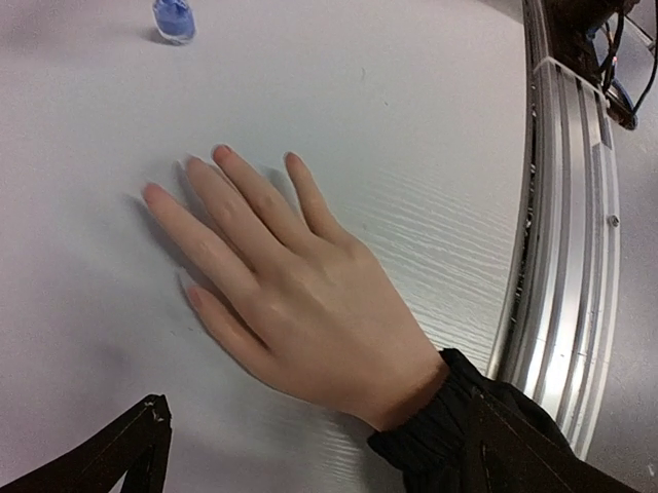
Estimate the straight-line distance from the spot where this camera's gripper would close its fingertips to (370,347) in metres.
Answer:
0.068

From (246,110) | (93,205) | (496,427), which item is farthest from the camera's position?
(246,110)

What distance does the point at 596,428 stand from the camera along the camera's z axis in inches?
7.31

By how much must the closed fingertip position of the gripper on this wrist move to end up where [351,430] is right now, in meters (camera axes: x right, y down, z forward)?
(0.019, 0.057, 0.089)

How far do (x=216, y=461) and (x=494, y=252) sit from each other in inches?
8.80

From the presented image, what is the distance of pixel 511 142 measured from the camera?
0.833 ft

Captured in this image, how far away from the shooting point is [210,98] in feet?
0.742

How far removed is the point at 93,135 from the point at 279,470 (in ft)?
0.830

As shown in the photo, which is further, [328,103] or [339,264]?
[328,103]

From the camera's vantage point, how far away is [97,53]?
22.7 cm

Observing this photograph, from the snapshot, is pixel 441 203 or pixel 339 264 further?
pixel 441 203

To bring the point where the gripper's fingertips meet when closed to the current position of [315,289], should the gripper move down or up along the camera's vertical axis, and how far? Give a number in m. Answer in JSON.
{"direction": "up", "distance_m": 0.030}

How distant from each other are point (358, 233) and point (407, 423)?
11.5 centimetres

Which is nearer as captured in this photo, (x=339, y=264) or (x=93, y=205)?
(x=339, y=264)

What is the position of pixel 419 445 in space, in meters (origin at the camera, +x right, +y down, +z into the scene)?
(0.045, 0.092, 0.135)

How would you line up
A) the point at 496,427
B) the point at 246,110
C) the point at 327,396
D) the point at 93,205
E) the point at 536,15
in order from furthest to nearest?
the point at 536,15 → the point at 246,110 → the point at 93,205 → the point at 327,396 → the point at 496,427

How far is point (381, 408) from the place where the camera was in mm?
154

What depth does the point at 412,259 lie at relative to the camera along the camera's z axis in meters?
0.215

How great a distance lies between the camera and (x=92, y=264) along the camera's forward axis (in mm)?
186

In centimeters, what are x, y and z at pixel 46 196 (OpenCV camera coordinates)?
(-19.0, -3.1, 19.2)

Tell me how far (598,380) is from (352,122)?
0.273 m

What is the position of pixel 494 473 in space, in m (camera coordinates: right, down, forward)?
(0.050, 0.067, 0.076)

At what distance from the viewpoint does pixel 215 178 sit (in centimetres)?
17.5

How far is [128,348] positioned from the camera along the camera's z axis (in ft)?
0.582

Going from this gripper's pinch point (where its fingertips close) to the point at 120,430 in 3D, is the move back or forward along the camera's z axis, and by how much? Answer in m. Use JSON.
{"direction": "back", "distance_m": 0.024}

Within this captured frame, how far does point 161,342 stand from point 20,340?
108 mm

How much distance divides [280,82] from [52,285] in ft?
0.689
